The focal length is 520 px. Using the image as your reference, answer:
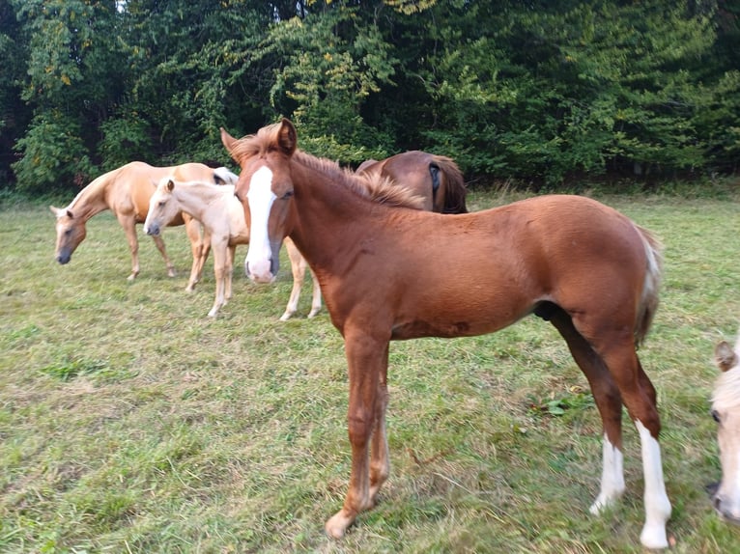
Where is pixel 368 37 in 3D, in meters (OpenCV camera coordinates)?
(-0.04, -6.61, 14.36)

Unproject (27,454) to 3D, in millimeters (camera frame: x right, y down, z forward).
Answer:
(-1997, 1034, 3039)

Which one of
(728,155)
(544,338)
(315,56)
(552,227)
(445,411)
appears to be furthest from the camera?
(728,155)

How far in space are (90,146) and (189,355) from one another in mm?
16066

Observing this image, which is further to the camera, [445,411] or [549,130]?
[549,130]

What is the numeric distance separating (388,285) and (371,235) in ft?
0.86

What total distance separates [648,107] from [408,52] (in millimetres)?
7440

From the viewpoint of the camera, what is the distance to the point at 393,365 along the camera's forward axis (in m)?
4.18

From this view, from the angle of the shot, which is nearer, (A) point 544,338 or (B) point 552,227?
(B) point 552,227

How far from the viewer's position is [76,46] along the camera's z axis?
50.8 feet

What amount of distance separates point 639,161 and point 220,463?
1640 centimetres

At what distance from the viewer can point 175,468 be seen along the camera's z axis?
2885mm

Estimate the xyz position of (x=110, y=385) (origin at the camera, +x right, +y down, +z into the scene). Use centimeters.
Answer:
(-197, 82, 395)

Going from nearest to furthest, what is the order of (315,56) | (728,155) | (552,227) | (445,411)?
1. (552,227)
2. (445,411)
3. (315,56)
4. (728,155)

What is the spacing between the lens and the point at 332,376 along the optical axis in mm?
4027

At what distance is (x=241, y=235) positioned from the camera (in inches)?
238

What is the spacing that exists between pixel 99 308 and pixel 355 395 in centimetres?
452

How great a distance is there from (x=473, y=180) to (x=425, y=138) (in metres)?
2.18

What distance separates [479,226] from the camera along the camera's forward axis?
2334 millimetres

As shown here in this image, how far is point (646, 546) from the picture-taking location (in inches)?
85.6

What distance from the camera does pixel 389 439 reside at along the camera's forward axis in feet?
10.2

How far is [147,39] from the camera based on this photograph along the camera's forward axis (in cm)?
1537

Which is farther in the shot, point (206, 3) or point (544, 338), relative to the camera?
point (206, 3)
